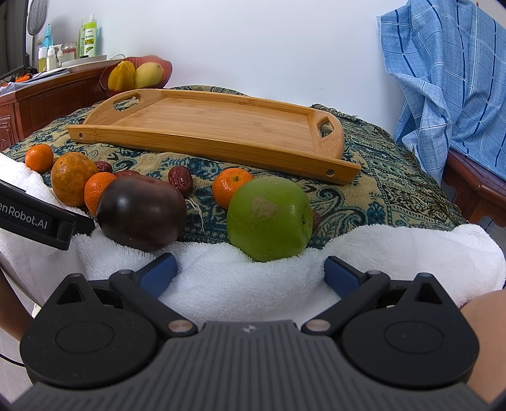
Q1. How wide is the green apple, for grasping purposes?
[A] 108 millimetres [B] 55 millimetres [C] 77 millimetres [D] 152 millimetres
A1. B

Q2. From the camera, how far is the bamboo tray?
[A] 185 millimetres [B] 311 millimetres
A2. B

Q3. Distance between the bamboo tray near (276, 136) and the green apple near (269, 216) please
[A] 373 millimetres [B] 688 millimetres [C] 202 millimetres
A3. C

